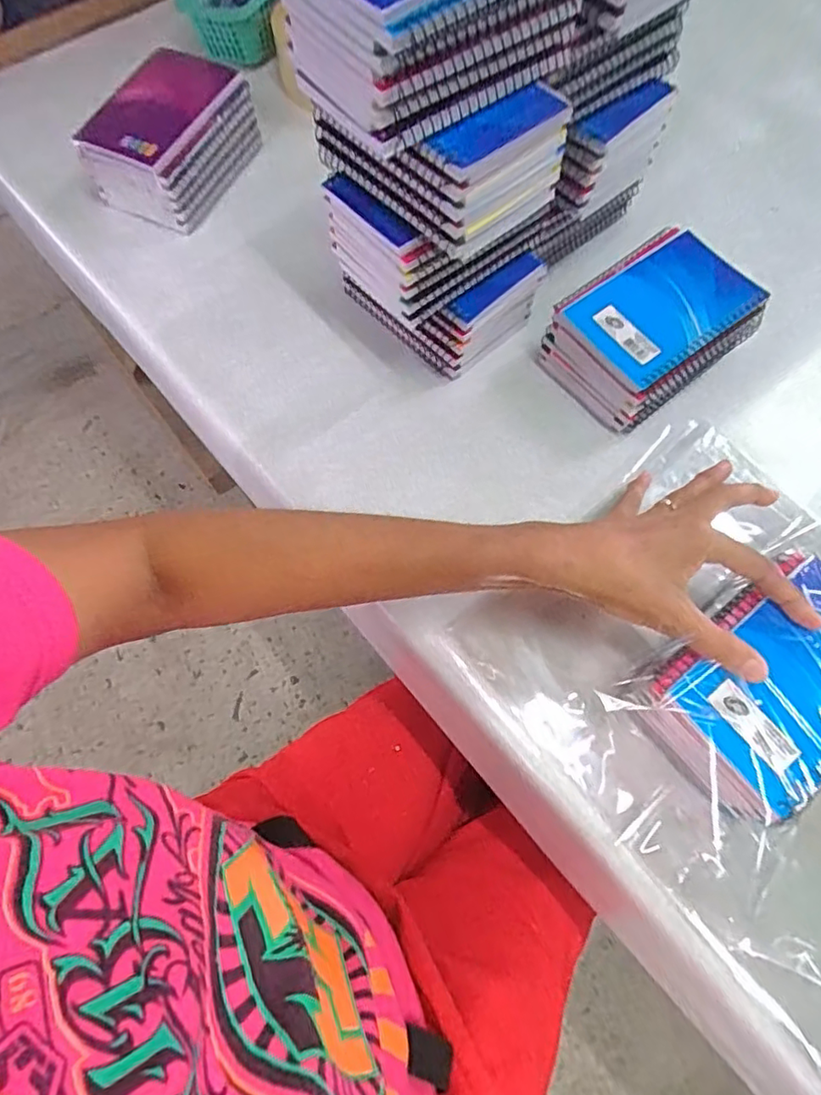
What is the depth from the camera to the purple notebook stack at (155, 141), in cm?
51.2
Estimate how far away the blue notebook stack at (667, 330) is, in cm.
44.5
